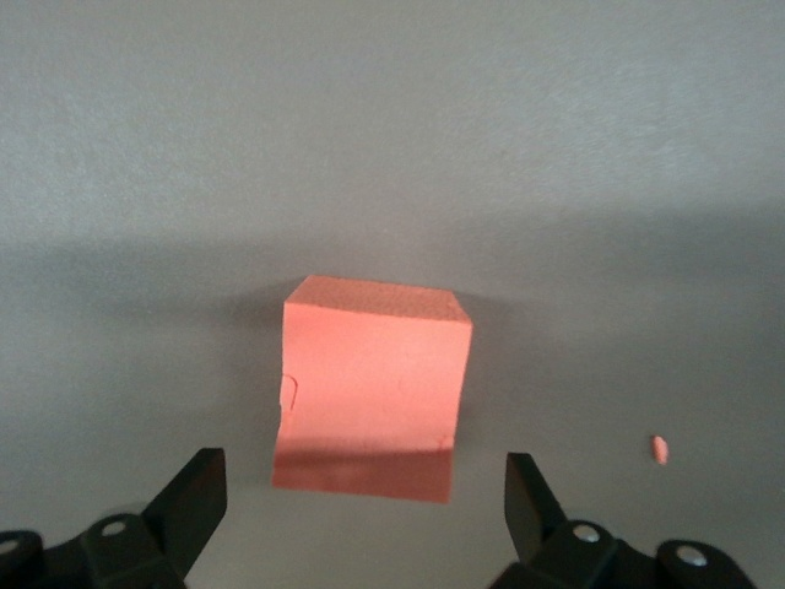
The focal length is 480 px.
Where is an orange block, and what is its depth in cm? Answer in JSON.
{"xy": [372, 392], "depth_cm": 15.4}
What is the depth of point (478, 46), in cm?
17.6
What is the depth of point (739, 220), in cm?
19.1
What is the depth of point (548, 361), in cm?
20.2
